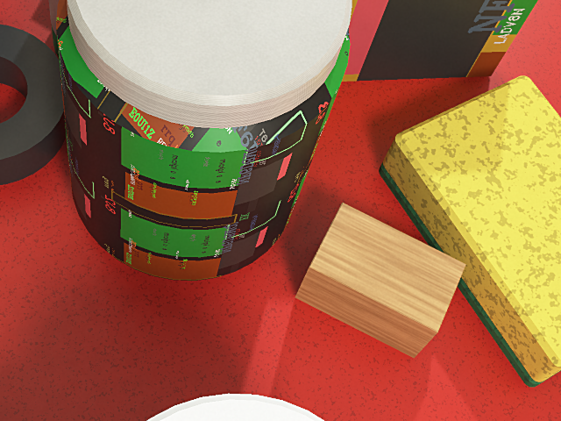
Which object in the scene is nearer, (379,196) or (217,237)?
(217,237)

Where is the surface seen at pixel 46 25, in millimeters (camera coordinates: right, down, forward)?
(-96, -76, 387)

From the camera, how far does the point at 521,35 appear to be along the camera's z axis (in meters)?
0.424

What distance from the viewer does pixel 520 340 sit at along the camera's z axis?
1.109ft

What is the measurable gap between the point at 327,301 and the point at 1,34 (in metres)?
0.161

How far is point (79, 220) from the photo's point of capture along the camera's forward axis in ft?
1.150

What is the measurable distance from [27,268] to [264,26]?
141mm

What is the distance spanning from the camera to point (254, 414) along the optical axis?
8.80 inches

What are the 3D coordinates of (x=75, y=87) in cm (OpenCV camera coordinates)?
(-5.7, -3.4, 26.2)

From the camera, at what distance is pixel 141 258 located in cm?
32.8

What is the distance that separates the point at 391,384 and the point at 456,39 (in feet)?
0.466

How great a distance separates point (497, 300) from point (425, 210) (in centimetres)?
4.4

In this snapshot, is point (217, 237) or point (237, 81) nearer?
point (237, 81)

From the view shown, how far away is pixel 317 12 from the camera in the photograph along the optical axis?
259 mm

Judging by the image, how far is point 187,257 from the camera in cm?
32.1

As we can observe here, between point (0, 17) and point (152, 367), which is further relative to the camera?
point (0, 17)

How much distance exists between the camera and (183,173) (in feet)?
0.880

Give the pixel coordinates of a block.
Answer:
[380,281]
